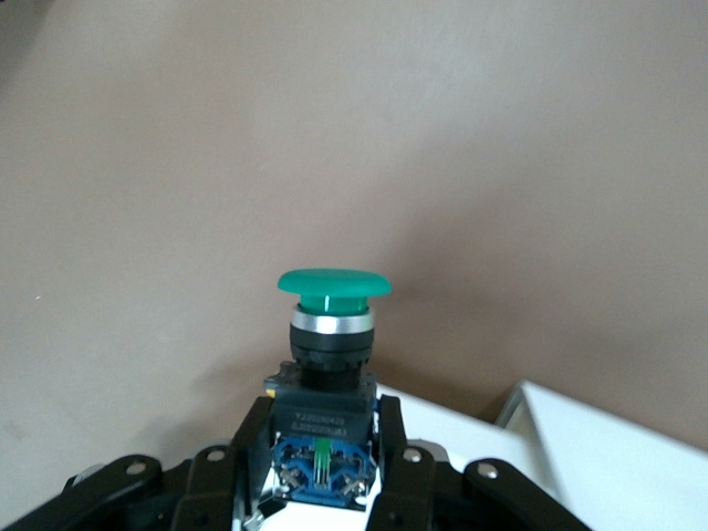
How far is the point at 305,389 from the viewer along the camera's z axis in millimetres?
143

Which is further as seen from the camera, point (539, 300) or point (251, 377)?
point (251, 377)

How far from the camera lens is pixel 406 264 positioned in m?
0.42

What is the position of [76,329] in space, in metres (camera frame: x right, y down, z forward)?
(-0.338, 0.075, 0.512)

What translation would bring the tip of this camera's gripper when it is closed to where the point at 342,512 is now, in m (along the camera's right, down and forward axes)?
(0.002, 0.084, 0.086)

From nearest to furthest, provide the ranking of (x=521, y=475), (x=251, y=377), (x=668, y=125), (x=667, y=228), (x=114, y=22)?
(x=521, y=475) → (x=668, y=125) → (x=667, y=228) → (x=114, y=22) → (x=251, y=377)

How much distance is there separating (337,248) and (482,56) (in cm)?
21.2

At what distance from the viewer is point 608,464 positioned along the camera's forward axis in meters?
0.35

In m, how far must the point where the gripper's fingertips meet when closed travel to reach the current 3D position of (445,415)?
0.26

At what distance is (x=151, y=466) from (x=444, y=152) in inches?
13.37

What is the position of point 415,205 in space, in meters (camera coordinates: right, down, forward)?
(0.055, -0.058, 0.401)

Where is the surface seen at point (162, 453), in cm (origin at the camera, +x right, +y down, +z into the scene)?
(-25.2, 24.0, 54.9)

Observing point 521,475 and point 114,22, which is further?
point 114,22

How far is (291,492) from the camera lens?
14.3 cm

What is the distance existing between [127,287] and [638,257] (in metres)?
0.52

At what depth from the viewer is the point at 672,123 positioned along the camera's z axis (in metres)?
0.35

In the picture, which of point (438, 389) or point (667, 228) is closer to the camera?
point (667, 228)

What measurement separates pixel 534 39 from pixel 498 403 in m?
0.34

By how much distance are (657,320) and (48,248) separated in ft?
2.11

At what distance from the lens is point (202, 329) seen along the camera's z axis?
0.48m

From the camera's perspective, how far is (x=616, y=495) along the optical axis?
12.39 inches

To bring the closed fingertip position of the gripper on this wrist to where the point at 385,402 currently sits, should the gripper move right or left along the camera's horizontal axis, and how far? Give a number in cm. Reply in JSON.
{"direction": "right", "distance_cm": 2.1}

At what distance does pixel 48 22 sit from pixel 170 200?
0.20 meters

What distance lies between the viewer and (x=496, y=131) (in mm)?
370

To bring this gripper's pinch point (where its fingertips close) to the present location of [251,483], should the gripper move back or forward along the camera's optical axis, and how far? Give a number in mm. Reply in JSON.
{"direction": "back", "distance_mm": 39}

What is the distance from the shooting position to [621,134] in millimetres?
355

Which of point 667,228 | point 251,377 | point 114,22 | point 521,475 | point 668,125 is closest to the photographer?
point 521,475
